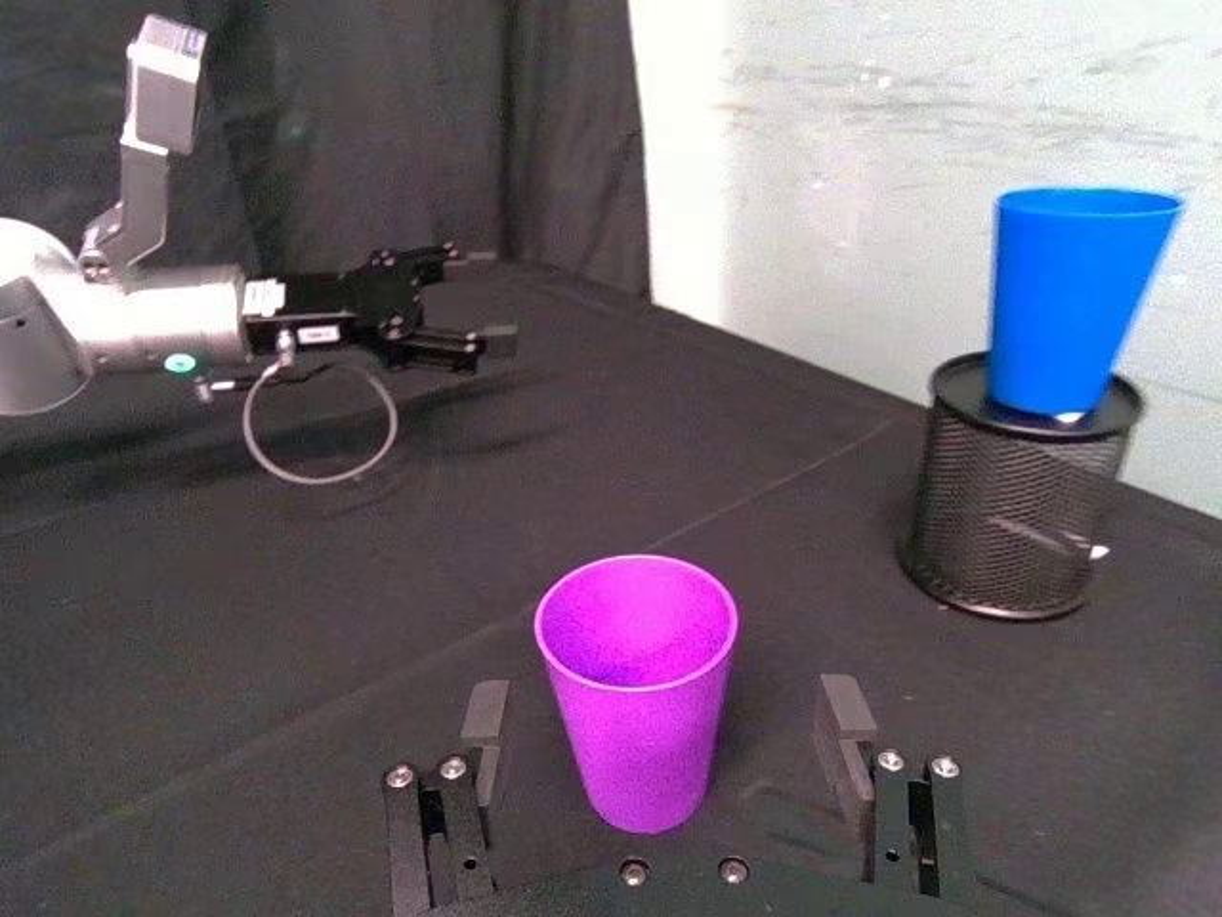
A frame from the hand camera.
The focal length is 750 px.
To fit around the purple cup at column 638, row 629, the fingers should spread 5 cm.
The overall length of the purple cup at column 638, row 629 works out to 9 cm.
